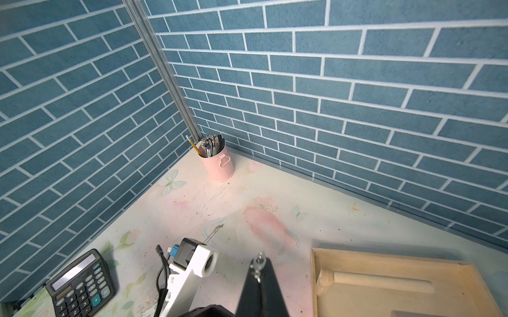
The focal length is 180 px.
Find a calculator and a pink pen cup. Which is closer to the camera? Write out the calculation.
Calculator: at (82, 288), depth ≈ 44.9 cm
Pink pen cup: at (219, 166), depth ≈ 58.2 cm
Comparison: 44.9 < 58.2
Closer to the camera: calculator
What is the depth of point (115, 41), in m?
0.521
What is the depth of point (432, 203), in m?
0.417
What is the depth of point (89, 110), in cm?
51.7
